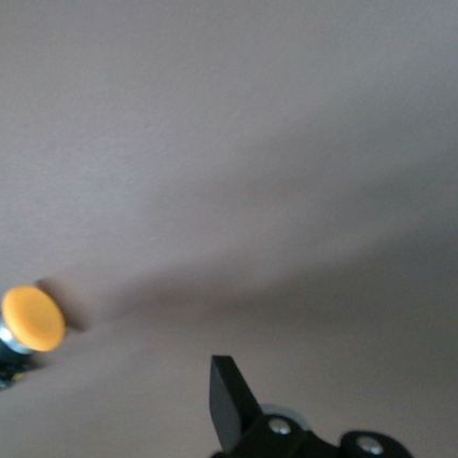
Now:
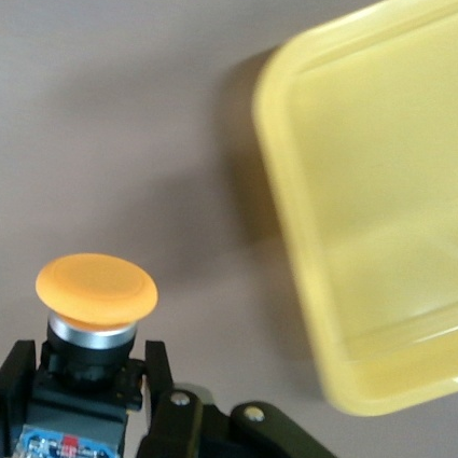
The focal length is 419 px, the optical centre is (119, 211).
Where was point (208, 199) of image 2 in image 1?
out of view
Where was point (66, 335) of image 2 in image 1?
moved
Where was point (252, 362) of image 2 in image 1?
out of view
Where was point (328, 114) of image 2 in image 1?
out of view
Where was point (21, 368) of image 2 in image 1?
on the gripper
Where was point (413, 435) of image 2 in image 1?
out of view
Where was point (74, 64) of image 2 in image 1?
[420, 6]
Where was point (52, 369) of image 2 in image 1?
moved
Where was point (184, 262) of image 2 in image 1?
out of view
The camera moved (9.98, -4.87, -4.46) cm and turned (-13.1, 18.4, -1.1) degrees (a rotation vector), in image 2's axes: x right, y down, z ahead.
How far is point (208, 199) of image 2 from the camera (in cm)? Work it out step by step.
Match in image 1: out of view, so can't triangulate
Depth ≈ 26.4 cm
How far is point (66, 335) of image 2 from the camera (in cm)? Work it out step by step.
Match in image 1: it moved, so can't triangulate
Depth ≈ 12.8 cm
